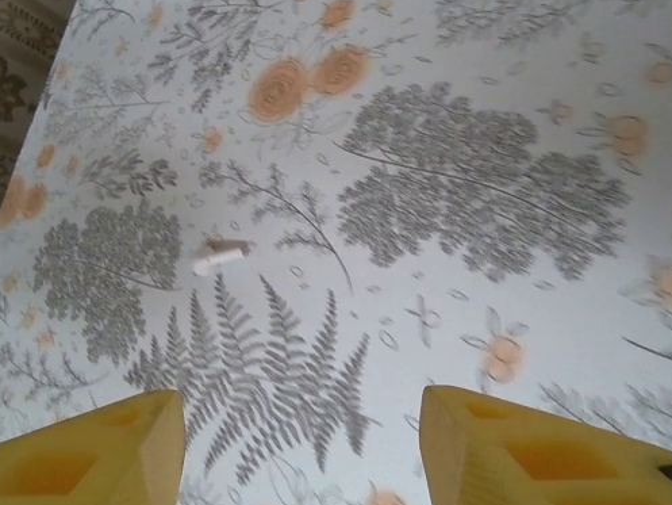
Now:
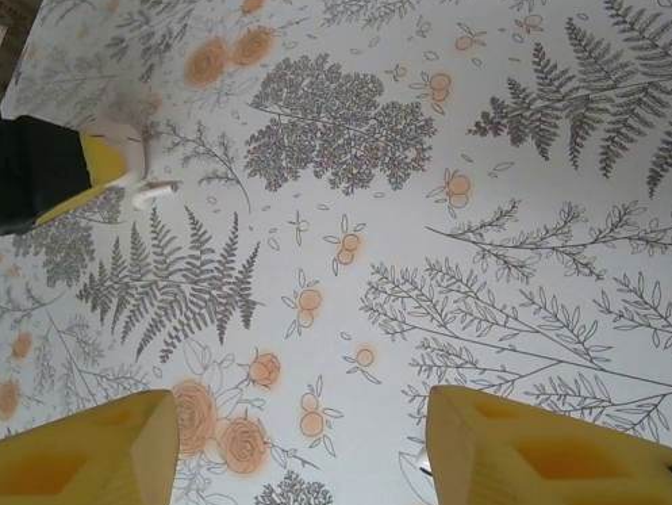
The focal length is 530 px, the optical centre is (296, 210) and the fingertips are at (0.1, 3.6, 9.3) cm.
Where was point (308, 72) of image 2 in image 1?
[423, 107]
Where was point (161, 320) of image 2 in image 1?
[236, 425]
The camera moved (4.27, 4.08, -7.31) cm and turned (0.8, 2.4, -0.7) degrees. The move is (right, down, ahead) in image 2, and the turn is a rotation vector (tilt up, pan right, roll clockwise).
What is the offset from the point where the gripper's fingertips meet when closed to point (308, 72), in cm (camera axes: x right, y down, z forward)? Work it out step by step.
Match in image 1: (423, 107)
Lens distortion: small
Without the rotation = (423, 107) rotated by (-0.8, -2.4, 0.7) degrees = (401, 117)
Parallax in x = 401 - 308 = 93 px
Pixels from centre = 401 - 296 = 105 px
Depth = (focal length * move right - pixels from centre * move ahead) / parallax = (530 * 4.27 - 105 * (-7.31)) / 93 = (2263.1 - (-767.55)) / 93 = 3030.65 / 93 = 32.6 cm
Right of the camera = (x - centre x) * depth / focal length = (308 - 296) * 32.6 / 530 = 0.7 cm
Down from the camera = (y - centre y) * depth / focal length = (72 - 210) * 32.6 / 530 = -8.5 cm
Offset = (right, down, depth) - fingertips = (0.7, -8.5, 32.6) - (0.1, 3.6, 9.3) = (0.6, -12.1, 23.3) cm
Would the fingertips close on that exact spot? no
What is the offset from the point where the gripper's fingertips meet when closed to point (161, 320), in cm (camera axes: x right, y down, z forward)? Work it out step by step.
Match in image 1: (236, 425)
Lens distortion: small
Without the rotation = (236, 425) rotated by (-0.8, -2.4, 0.7) degrees = (210, 434)
Parallax in y = 434 - 320 = 114 px
Pixels from centre = 434 - 210 = 224 px
Depth = (focal length * move down - pixels from centre * move ahead) / parallax = (530 * 4.08 - 224 * (-7.31)) / 114 = (2162.4 - (-1637.44)) / 114 = 3799.84 / 114 = 33.3 cm
Right of the camera = (x - centre x) * depth / focal length = (161 - 296) * 33.3 / 530 = -8.5 cm
Down from the camera = (y - centre y) * depth / focal length = (320 - 210) * 33.3 / 530 = 6.9 cm
Offset = (right, down, depth) - fingertips = (-8.5, 6.9, 33.3) - (0.1, 3.6, 9.3) = (-8.6, 3.3, 24.0) cm
Would the fingertips close on that exact spot? no
